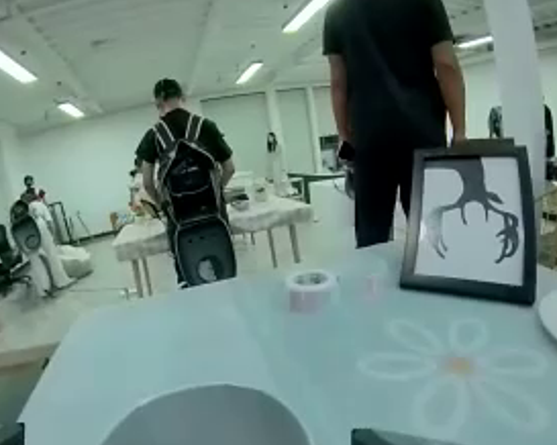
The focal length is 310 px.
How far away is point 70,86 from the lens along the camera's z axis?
3.753 m

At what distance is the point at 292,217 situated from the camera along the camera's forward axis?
2065 millimetres

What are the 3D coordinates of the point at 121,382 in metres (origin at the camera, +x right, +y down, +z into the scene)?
(-0.131, 0.138, 0.218)

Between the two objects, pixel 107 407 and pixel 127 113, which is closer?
pixel 107 407

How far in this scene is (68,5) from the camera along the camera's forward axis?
2111mm

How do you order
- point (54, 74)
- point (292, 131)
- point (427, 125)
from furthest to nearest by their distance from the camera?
point (292, 131), point (54, 74), point (427, 125)

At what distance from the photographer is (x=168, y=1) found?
2.657m

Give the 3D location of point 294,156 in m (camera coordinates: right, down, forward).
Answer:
(0.291, -1.129, 5.460)

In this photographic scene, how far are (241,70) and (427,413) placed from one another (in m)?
5.421

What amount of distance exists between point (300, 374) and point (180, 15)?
3739 millimetres

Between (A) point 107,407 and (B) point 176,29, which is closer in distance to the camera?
(A) point 107,407

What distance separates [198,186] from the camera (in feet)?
5.209

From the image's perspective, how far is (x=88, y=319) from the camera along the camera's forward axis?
1.112ft

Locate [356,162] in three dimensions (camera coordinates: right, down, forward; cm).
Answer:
(29.7, -23.1, 123.2)

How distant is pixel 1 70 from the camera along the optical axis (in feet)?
8.400

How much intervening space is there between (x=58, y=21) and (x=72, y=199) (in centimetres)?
308.9

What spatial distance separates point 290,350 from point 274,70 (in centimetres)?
554.8

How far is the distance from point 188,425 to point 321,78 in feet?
19.563

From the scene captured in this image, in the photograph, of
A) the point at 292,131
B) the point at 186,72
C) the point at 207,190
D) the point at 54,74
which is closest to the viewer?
the point at 207,190

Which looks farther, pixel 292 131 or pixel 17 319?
pixel 292 131

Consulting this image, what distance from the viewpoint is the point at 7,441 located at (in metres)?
0.057

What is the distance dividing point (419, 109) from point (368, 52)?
0.253 m

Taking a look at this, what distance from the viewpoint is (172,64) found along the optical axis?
423.4 centimetres
